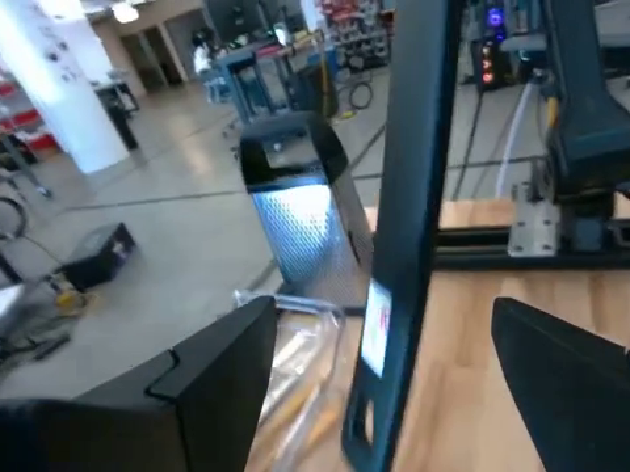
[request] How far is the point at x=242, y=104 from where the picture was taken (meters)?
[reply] 4.263 meters.
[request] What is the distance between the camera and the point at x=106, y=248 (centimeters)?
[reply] 303.0 centimeters.
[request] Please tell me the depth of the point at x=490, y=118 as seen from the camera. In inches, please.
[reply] 130.6 inches.
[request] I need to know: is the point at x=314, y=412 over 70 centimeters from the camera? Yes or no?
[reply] No.
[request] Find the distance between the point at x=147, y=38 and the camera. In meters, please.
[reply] 6.125 meters.
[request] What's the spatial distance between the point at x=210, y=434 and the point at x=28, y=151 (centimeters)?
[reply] 727.2 centimeters.
